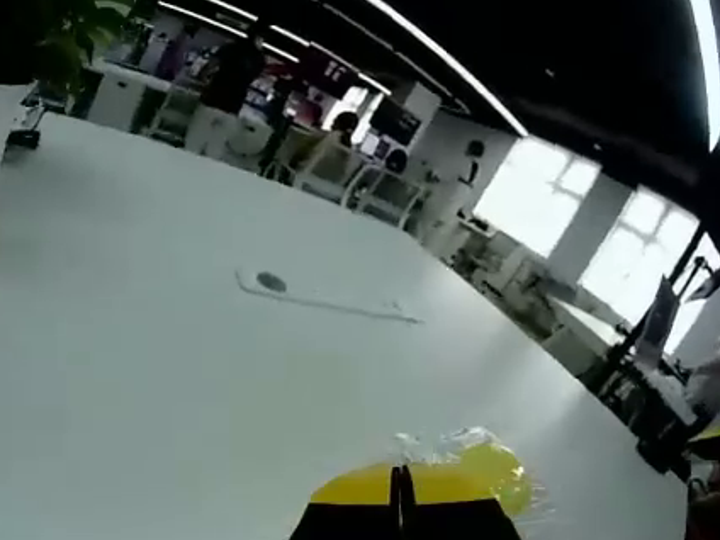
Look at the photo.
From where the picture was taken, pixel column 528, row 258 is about 15.7 ft away.
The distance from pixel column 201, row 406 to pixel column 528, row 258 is 17.2 ft.
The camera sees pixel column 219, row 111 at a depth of 7.7 ft.
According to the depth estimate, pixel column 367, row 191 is 10.4 ft from the camera.
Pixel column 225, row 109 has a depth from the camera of 7.8 ft.
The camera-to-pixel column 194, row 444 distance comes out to 0.6 ft.
